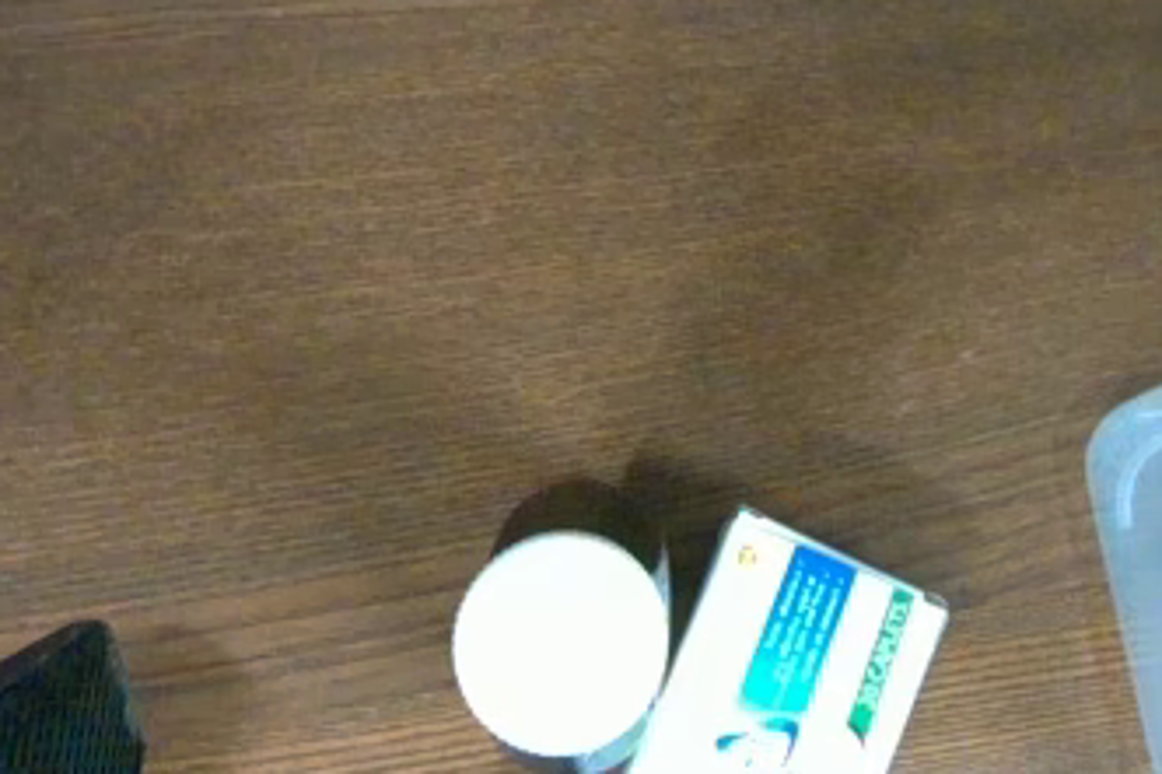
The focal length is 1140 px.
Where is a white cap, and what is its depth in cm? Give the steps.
Location: (561, 614)
Edges: (560, 534), (560, 758)
Span in pixels = 758 − 534 = 224 px
Real span ≈ 3.0 cm
Distance from the camera = focal length × real span ÷ span in pixels = 1140 × 3.0 ÷ 224 = 15.3 cm
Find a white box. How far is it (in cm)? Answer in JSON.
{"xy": [778, 716], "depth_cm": 23.2}
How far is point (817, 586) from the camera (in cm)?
23.9
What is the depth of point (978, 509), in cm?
27.6
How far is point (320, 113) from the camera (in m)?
0.295
